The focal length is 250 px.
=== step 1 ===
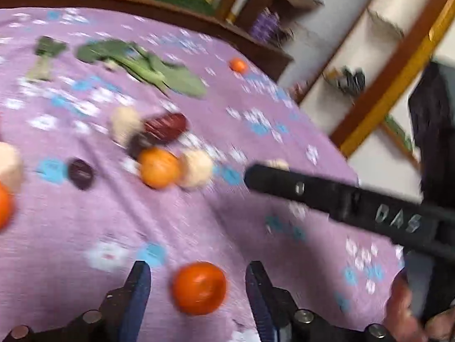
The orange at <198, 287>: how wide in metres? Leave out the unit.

0.035

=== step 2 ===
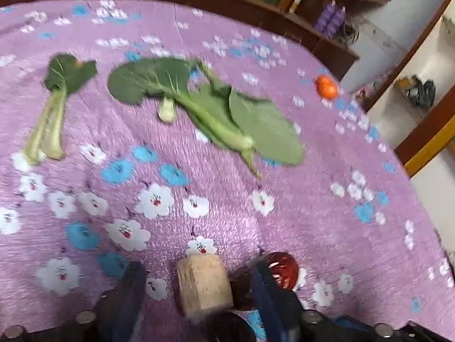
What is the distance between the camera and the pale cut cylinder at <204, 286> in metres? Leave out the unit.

0.125

